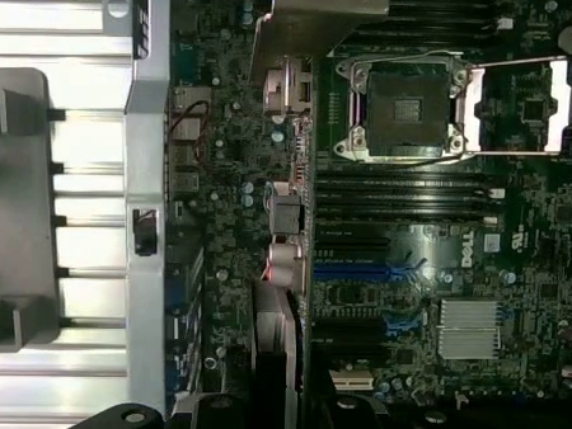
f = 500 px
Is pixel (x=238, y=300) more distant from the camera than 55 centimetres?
No

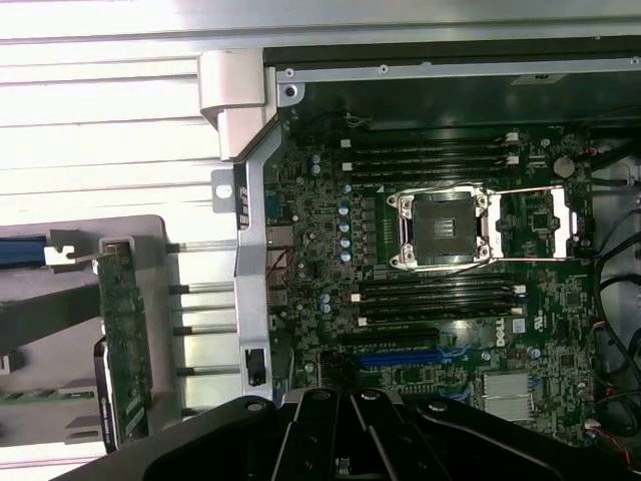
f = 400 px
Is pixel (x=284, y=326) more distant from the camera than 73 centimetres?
No

